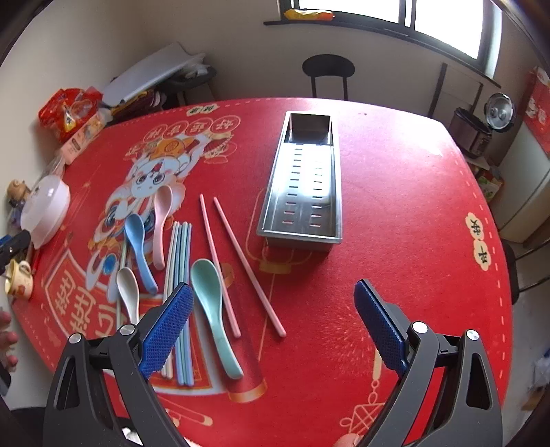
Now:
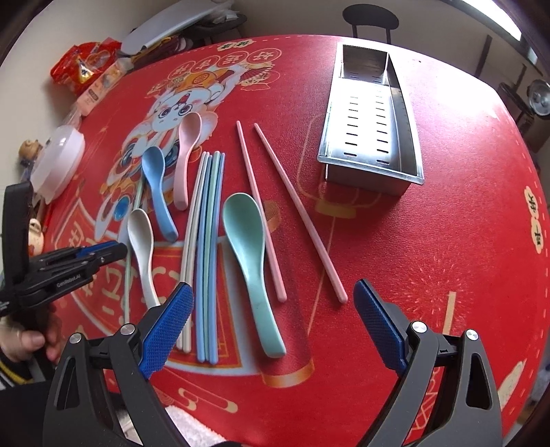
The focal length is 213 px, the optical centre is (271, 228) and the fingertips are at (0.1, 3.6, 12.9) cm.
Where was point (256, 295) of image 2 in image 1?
[217, 333]
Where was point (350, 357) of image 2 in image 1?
[294, 377]
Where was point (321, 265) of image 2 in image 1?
[264, 310]
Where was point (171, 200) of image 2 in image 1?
[151, 261]
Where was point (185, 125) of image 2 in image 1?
[159, 197]
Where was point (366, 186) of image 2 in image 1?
[300, 247]
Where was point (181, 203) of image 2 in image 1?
[159, 264]
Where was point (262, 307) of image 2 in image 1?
[222, 342]
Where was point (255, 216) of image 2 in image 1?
[214, 277]
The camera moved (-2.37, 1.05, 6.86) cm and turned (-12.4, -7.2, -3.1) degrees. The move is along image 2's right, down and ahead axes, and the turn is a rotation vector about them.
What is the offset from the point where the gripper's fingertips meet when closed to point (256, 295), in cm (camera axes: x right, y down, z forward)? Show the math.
Same point in image 1: (217, 333)
Lens distortion: too large to triangulate
Estimated depth ≈ 16.0 cm
Right of the camera ≈ -1.2 cm
Down from the camera ≈ 5.2 cm
Offset = (right, down, depth) - fingertips = (-1.2, 5.2, 16.0) - (0.1, 3.6, 12.9) = (-1.3, 1.6, 3.1) cm
Between the fingers? no
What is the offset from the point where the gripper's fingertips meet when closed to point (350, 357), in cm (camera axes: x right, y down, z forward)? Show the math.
Same point in image 1: (294, 377)
Lens distortion: too large to triangulate
Estimated depth ≈ 14.5 cm
Right of the camera ≈ 6.6 cm
Down from the camera ≈ 10.7 cm
Offset = (right, down, depth) - fingertips = (6.6, 10.7, 14.5) - (0.1, 3.6, 12.9) = (6.5, 7.1, 1.6) cm
Between the fingers? no
